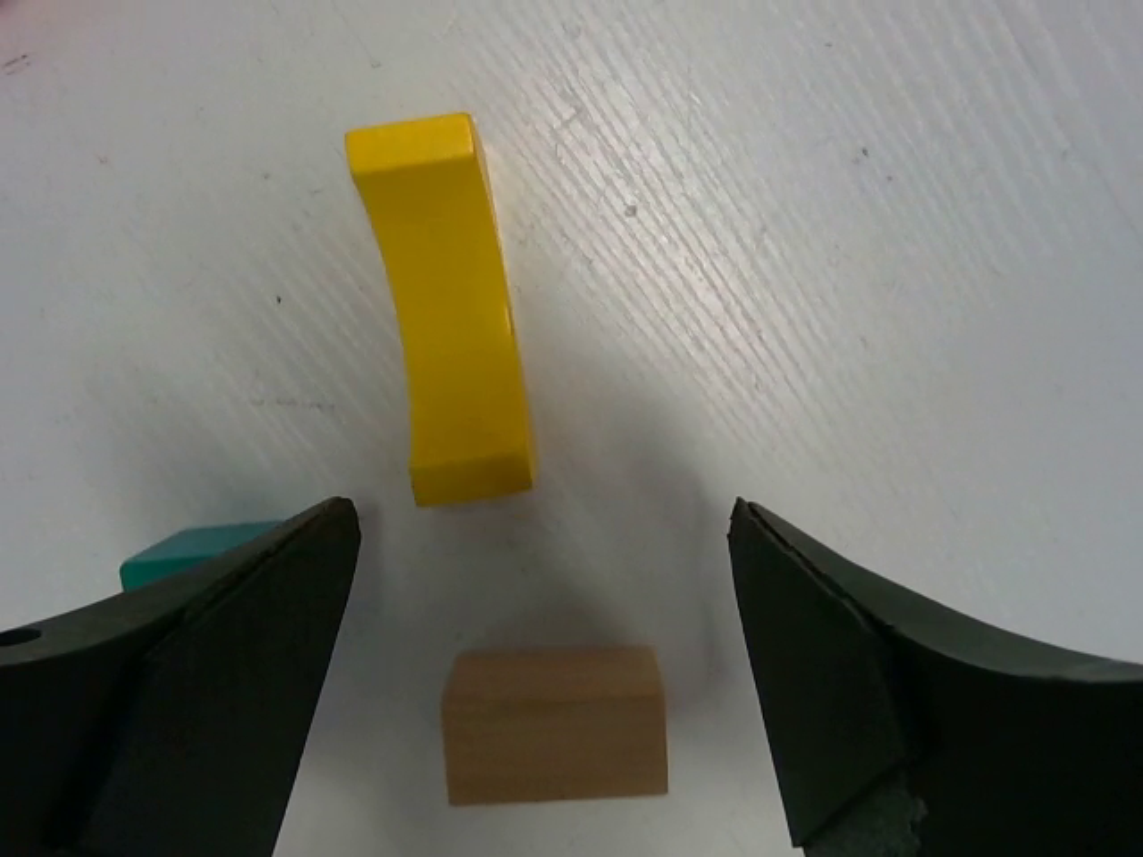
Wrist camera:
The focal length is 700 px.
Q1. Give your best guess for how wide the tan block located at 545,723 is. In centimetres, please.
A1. 3.3 centimetres

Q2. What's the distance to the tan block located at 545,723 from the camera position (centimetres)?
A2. 15.1 centimetres

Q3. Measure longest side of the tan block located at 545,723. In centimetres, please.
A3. 4.8 centimetres

